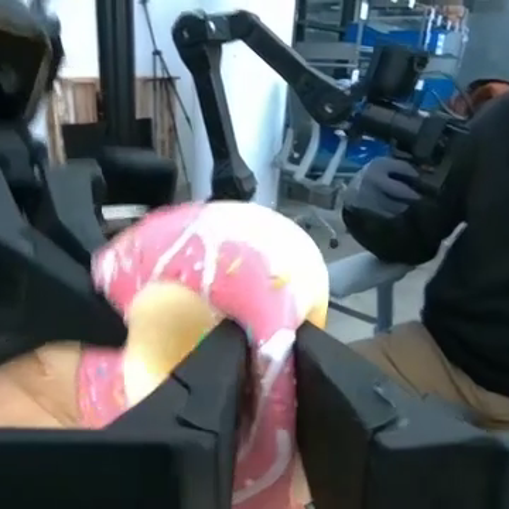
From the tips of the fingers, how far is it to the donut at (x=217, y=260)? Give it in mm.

about 21 mm

